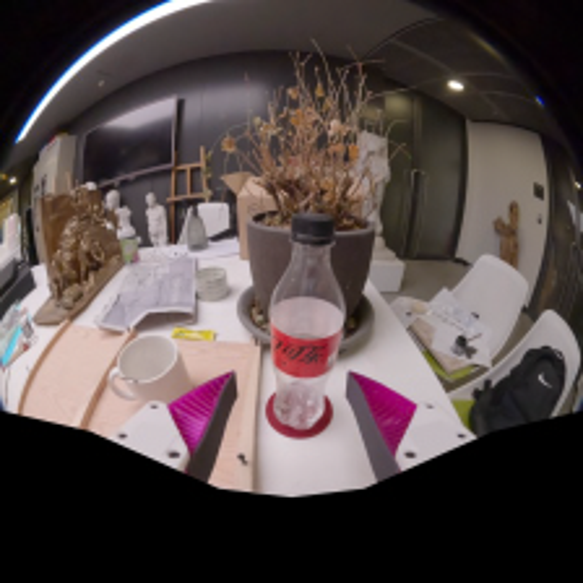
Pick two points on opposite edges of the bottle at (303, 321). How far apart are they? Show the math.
True size ~ 5.3 cm
Edges: (271, 321), (342, 321)
Size in the image = 342 - 271 = 71 px
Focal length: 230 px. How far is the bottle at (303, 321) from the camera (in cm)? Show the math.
Depth = focal length * true size / size in the image = 230 * 5.3 / 71 = 17.2 cm
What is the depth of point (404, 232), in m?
2.834
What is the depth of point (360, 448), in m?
0.220
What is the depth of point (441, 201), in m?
2.646
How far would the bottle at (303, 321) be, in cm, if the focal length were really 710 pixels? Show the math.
Depth = focal length * true size / size in the image = 710 * 5.3 / 71 = 53.0 cm
